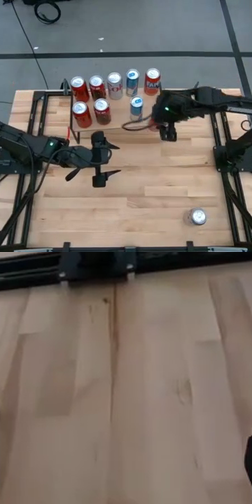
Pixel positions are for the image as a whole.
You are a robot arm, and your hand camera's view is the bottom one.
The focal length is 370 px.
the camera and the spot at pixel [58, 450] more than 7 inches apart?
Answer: Yes.
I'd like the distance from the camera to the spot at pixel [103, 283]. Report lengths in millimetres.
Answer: Depth: 589 millimetres.
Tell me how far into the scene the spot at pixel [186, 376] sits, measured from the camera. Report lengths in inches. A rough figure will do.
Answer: I'd say 17 inches.
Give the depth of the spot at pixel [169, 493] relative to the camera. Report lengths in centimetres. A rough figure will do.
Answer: 35 centimetres.
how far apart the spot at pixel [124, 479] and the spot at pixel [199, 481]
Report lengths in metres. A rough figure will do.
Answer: approx 0.07 metres
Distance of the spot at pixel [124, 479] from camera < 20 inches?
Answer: Yes.
